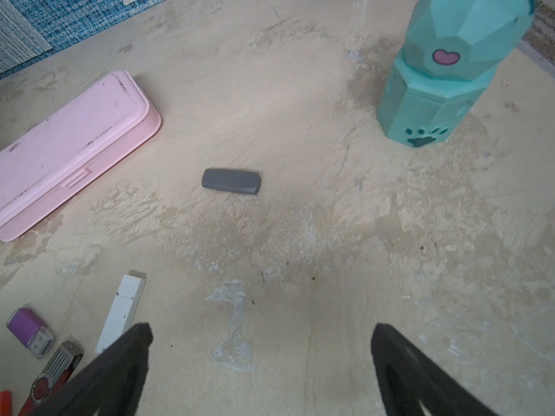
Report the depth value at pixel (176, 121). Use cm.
roughly 25.5 centimeters
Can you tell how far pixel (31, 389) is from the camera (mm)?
roughly 166 millimeters
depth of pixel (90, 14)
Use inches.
roughly 14.0 inches
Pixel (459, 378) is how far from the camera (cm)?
roughly 14.9 centimeters
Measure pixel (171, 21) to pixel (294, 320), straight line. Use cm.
roughly 40.1 centimeters
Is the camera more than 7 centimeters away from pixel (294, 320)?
yes
